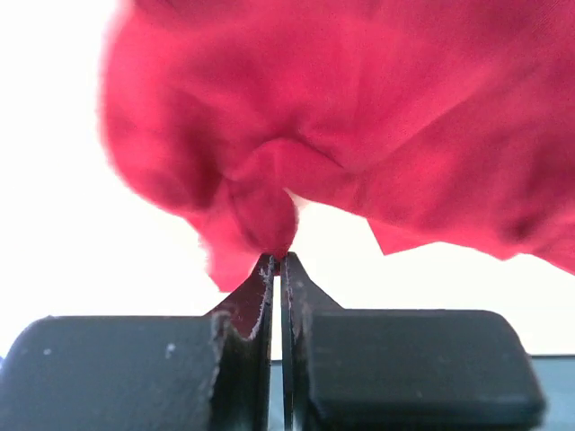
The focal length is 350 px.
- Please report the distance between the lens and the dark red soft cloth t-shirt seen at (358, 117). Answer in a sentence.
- That's 5.9 inches.
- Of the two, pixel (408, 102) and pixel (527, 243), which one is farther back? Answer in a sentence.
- My answer is pixel (527, 243).
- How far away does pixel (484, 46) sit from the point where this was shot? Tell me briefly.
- Close to 5.3 inches.
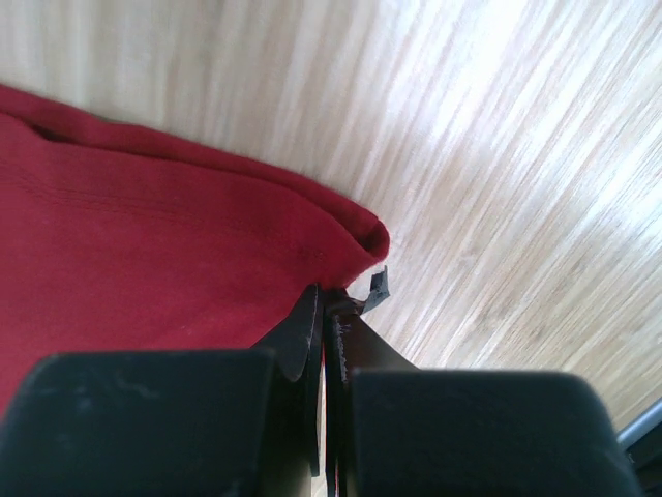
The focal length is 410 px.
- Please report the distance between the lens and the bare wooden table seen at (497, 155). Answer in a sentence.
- That's 5.4 inches.
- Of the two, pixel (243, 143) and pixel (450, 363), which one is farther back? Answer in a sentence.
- My answer is pixel (450, 363).
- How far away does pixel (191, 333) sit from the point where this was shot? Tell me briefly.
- Close to 7.0 inches.
